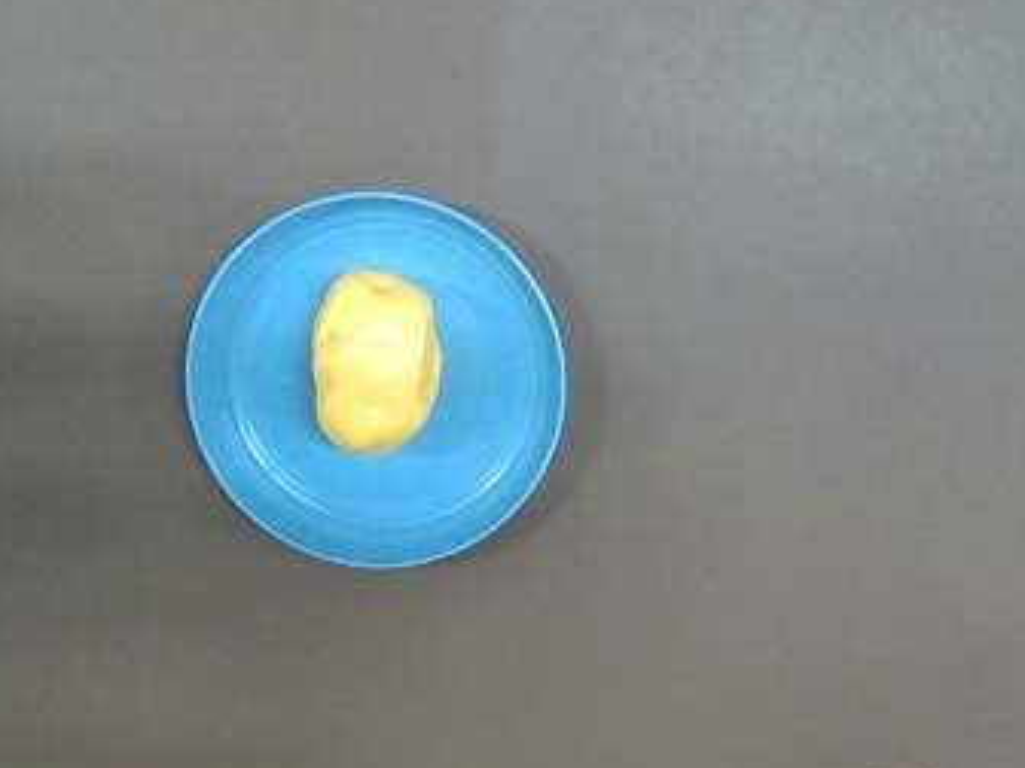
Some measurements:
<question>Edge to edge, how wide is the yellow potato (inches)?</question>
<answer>2.5 inches</answer>
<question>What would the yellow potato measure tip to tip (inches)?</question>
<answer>3.6 inches</answer>
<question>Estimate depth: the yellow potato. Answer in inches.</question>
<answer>22.8 inches</answer>
